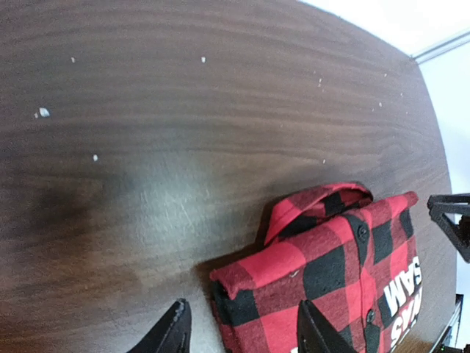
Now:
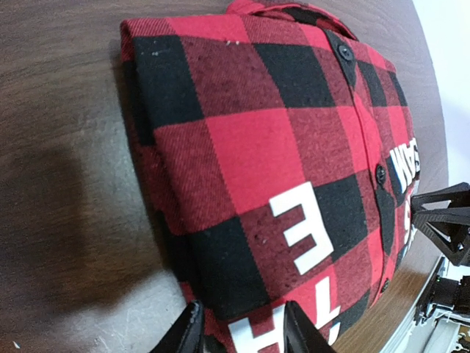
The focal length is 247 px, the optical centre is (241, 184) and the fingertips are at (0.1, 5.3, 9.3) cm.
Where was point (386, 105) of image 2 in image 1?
[390, 252]
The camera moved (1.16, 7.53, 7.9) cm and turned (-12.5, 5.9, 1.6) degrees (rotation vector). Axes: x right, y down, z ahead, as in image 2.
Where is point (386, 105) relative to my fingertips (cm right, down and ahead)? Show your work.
Match in image 1: (390, 252)
Lens distortion: too large to triangulate
Estimated depth: about 17.2 cm
Right of the camera: about 11.9 cm
Down from the camera: about -6.4 cm
Offset = (right, down, depth) - fingertips = (11.9, -6.4, 17.2) - (0.1, 5.3, 9.3) = (11.8, -11.7, 7.9) cm
If I closed now, would that point be between the fingertips? no
